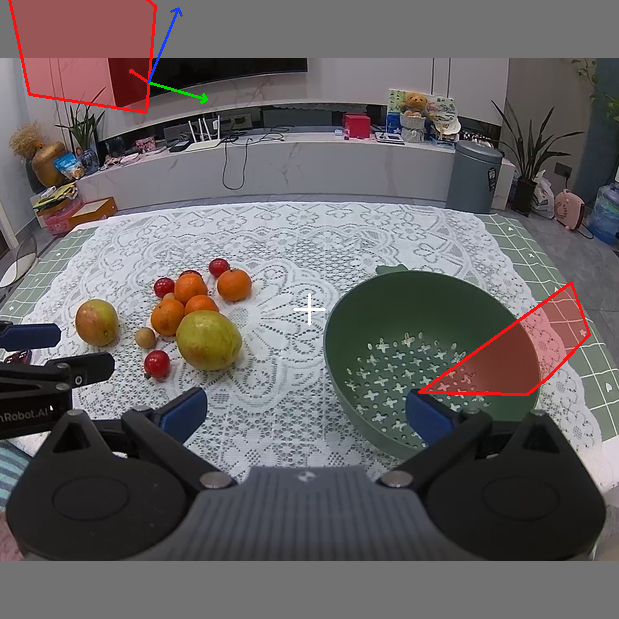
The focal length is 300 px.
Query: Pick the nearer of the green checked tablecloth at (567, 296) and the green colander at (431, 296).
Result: Out of the green checked tablecloth at (567, 296) and the green colander at (431, 296), closest to the camera is the green colander.
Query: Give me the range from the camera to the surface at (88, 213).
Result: The range from the camera to the surface at (88, 213) is 153.3cm.
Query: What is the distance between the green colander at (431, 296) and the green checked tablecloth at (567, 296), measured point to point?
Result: The distance separating the green colander at (431, 296) and the green checked tablecloth at (567, 296) is roughly 32.2cm.
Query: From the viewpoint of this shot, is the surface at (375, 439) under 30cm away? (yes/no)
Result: yes
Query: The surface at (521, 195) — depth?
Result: Looking through the camera, the surface at (521, 195) is about 148.4cm away.
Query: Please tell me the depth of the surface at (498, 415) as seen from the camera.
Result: By my estimate, the surface at (498, 415) is 24.1cm from the camera.
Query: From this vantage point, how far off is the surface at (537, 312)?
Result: The surface at (537, 312) lies at roughly 37.1cm from the camera.
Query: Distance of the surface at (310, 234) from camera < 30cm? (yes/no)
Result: no
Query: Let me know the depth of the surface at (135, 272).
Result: The surface at (135, 272) appears at a camera distance of 47.3cm.
